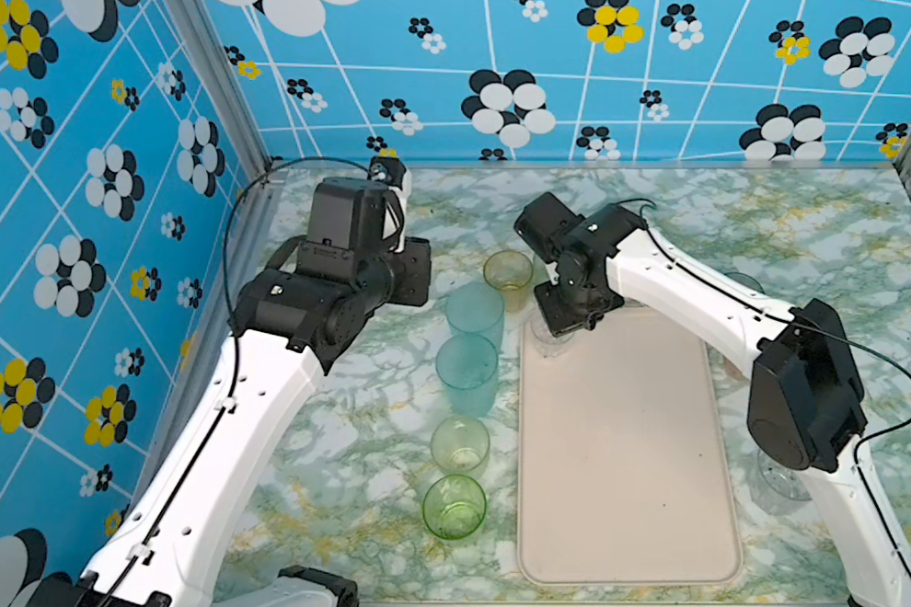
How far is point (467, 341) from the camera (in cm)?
88.7
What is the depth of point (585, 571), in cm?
79.6
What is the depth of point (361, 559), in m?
0.816
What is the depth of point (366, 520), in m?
0.845
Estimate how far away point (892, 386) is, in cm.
95.8
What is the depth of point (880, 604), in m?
0.640
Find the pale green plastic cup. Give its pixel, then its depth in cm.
(458, 444), 89.7 cm
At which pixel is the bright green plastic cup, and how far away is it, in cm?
(454, 507), 85.3 cm
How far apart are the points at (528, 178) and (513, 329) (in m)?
0.317
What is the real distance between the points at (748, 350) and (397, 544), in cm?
51.9
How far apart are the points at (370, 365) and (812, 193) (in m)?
0.797
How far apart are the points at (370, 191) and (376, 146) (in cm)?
69.7
